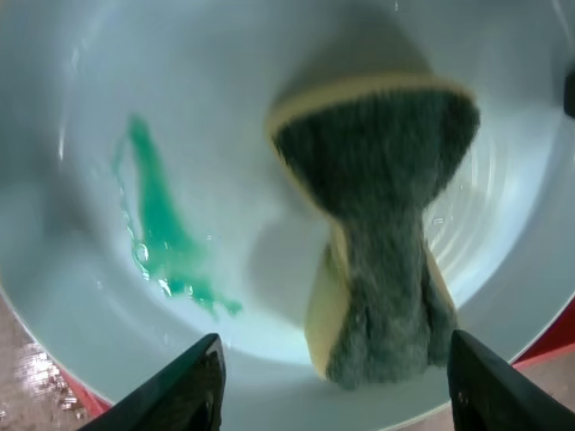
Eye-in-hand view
What vertical correction in the tool frame aligns the tool tip with the sponge (meters)? -> 0.050 m up.
How much should the hand move up or down, in its own frame, to line up with the plate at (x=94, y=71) (meters)? -> 0.063 m up.
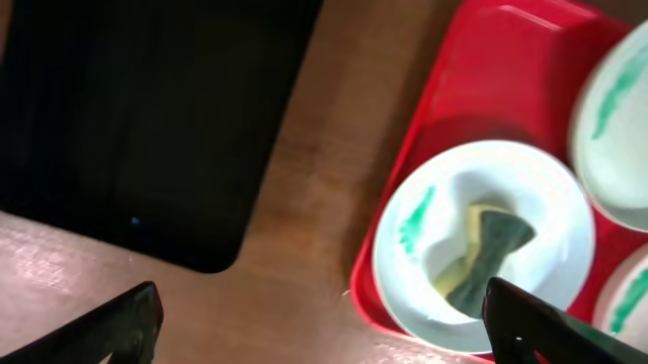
What vertical correction in the tool frame aligns the tool tip with the red tray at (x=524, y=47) (meters)? -> 0.055 m up.
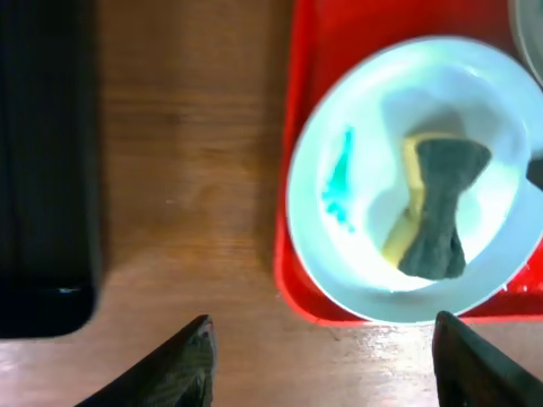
What vertical correction in the tool frame aligns the tool tip with the red tray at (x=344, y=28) (meters)? -> 0.070 m up.
